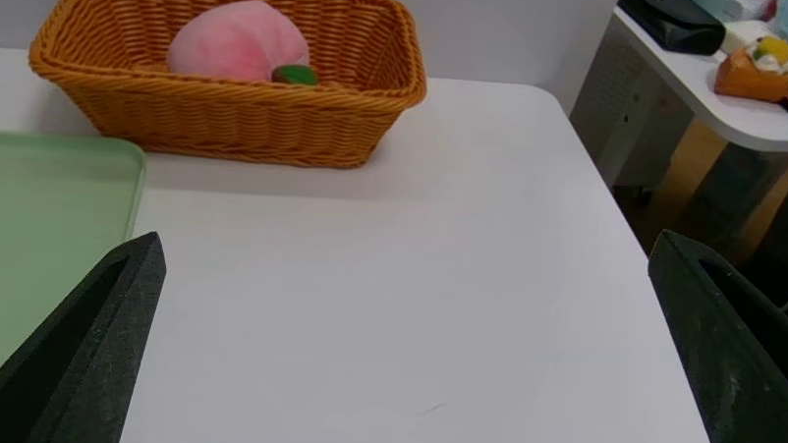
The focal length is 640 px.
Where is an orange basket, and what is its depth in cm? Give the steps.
Pixel: (263, 122)
Edges: (31, 47), (426, 88)
Size in pixels = sqrt((426 - 31)**2 + (88 - 47)**2) = 397 px
Actual size ~ 28.9 cm
Depth = focal length * actual size / size in pixels = 640 * 28.9 / 397 = 46.6 cm
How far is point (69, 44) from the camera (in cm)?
49.2
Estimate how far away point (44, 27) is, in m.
0.479
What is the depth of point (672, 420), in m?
0.399
